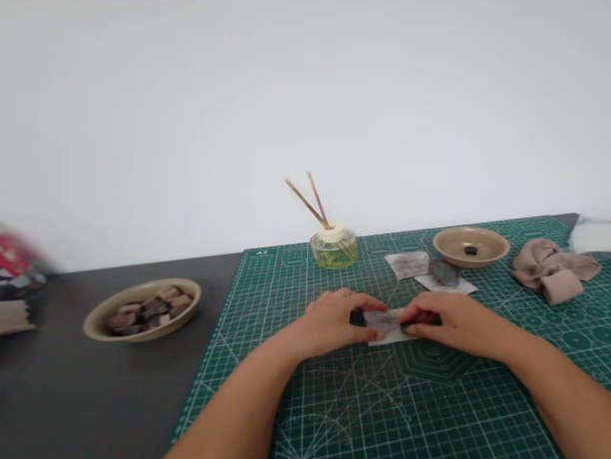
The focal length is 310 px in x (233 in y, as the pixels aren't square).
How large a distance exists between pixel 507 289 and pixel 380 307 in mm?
178

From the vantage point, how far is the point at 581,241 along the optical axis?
0.399 meters

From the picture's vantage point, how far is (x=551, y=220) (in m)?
0.503

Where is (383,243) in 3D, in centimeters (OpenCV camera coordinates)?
(13.7, 3.4, 53.5)

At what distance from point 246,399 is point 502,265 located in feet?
1.248

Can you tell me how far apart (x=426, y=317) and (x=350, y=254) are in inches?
7.40

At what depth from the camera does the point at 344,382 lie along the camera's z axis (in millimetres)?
308

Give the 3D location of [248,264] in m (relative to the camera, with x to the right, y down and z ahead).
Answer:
(-0.084, 0.075, 0.546)

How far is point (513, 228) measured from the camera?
0.500 metres

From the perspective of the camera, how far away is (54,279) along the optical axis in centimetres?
62.2

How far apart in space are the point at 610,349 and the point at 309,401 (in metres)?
0.316

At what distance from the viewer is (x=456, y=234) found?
440 mm

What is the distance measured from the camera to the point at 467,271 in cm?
41.7

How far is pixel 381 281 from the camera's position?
0.438 meters

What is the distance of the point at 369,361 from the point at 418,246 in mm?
264

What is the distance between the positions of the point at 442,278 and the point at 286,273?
23.6cm

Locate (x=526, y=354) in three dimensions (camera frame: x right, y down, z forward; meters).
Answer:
(0.189, 0.147, 0.229)

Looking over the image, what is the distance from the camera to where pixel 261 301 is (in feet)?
1.487
